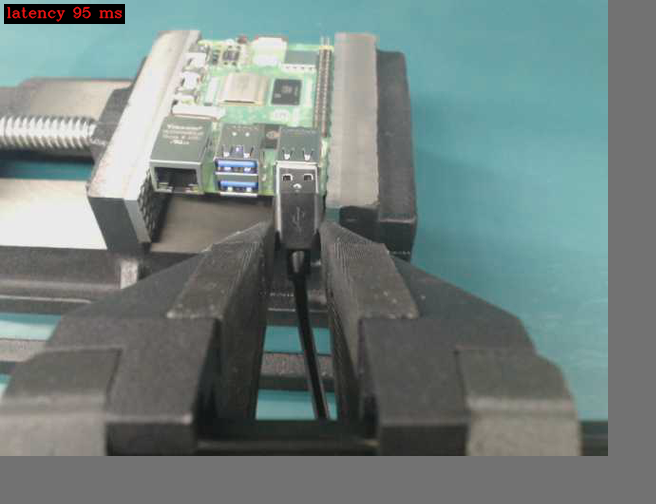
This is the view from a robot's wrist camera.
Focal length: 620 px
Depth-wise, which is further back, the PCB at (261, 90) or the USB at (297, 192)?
The PCB
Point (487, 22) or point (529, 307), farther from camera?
Point (487, 22)
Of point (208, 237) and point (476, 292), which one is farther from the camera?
Point (476, 292)
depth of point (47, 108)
11.5 inches
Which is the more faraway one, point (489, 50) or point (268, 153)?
Point (489, 50)
